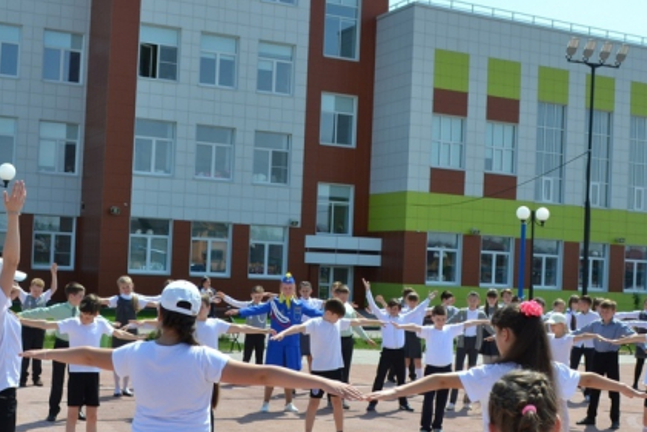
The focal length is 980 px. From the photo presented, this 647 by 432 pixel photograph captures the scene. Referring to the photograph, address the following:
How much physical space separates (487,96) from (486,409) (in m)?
40.9

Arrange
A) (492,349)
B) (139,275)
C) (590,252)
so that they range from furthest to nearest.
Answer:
1. (590,252)
2. (139,275)
3. (492,349)

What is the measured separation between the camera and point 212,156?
4060cm

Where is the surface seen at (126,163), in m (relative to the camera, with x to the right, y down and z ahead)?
(-7.67, -2.03, 38.57)

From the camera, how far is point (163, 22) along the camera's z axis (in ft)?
128

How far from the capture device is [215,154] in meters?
40.7

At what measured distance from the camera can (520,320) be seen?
5637mm

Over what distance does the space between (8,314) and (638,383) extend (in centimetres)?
1778

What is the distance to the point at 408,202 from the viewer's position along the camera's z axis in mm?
41512

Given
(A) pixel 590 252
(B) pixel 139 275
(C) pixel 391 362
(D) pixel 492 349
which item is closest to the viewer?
(C) pixel 391 362

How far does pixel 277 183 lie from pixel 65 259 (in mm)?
9295

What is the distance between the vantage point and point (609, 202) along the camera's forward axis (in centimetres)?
4673

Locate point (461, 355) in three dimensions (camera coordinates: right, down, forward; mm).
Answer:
(3005, 3039, 21255)

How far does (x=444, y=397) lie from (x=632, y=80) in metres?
36.4

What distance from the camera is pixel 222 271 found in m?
40.7

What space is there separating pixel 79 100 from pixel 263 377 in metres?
36.8

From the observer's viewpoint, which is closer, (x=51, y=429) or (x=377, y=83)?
(x=51, y=429)

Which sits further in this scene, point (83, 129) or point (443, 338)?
point (83, 129)

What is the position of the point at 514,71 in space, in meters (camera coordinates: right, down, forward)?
(8.57, -6.48, 44.24)

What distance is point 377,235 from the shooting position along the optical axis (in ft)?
143

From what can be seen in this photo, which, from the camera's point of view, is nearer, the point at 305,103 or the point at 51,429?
the point at 51,429

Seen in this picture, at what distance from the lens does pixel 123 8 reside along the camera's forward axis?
126 feet

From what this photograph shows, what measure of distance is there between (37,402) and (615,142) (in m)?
36.3
